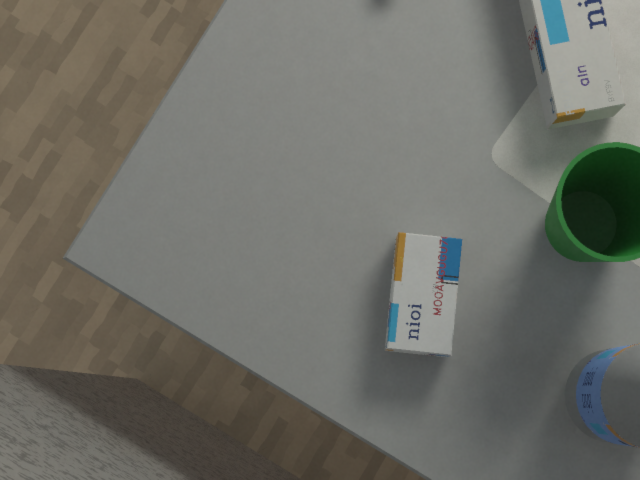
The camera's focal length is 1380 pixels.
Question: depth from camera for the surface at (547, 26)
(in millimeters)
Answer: 875

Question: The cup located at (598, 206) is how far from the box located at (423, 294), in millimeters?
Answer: 134

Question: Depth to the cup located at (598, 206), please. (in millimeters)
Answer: 898

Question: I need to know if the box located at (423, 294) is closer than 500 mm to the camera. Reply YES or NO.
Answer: NO

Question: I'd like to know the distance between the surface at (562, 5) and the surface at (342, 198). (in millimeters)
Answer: 187

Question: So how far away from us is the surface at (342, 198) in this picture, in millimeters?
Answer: 903

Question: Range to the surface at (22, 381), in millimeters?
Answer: 928

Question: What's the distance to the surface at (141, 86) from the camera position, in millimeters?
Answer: 1692

